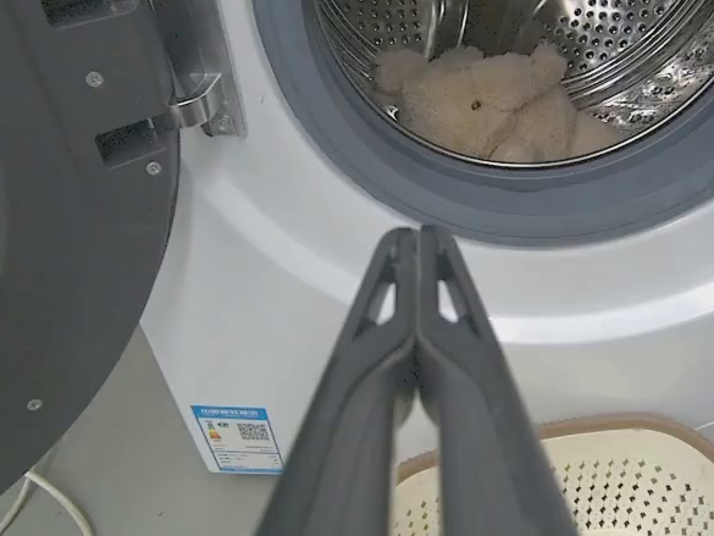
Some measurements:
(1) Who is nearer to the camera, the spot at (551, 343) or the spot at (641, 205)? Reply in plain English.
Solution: Of the spot at (551, 343) and the spot at (641, 205), nearest the camera position is the spot at (641, 205).
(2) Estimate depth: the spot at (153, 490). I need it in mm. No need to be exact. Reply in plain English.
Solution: The spot at (153, 490) has a depth from the camera of 679 mm.
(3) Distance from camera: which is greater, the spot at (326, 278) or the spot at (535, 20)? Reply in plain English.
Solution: Of the two, the spot at (326, 278) and the spot at (535, 20), the farther is the spot at (535, 20).
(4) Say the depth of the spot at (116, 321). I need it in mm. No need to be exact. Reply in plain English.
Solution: The camera is separated from the spot at (116, 321) by 375 mm.
